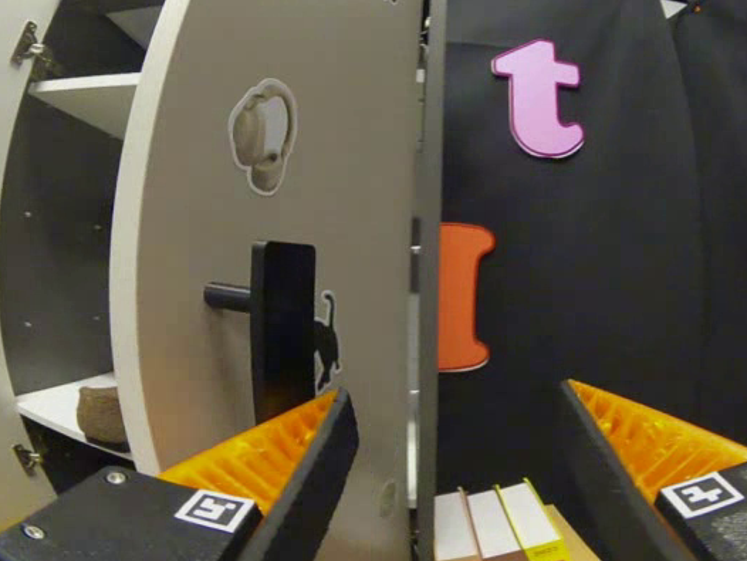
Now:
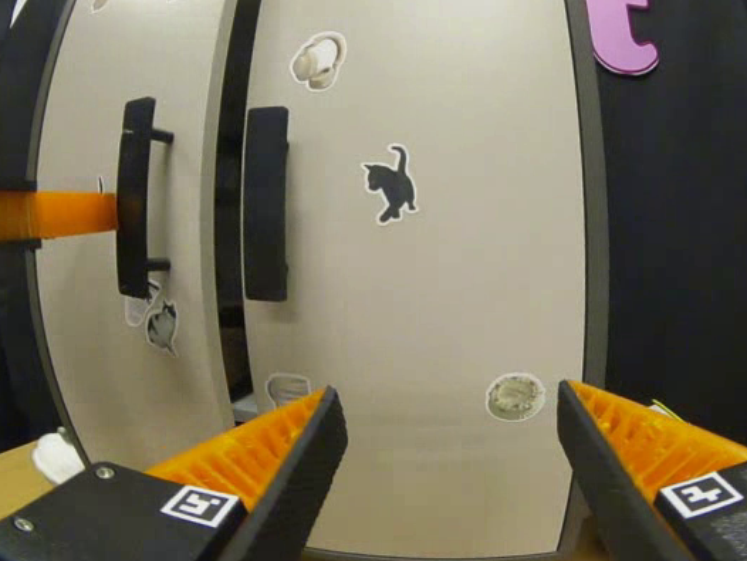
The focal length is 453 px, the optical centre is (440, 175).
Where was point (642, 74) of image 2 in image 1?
[563, 157]
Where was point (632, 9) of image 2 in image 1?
[561, 87]
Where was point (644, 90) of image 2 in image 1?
[563, 174]
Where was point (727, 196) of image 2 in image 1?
[641, 284]
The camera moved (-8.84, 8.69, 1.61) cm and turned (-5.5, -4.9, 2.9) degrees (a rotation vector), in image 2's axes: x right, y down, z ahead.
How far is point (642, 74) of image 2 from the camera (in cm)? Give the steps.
Same point in image 1: (563, 157)
Lens distortion: too large to triangulate
Estimated depth ≈ 77.0 cm
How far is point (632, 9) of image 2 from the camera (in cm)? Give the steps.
Same point in image 1: (561, 87)
Lens distortion: too large to triangulate
Estimated depth ≈ 79.9 cm
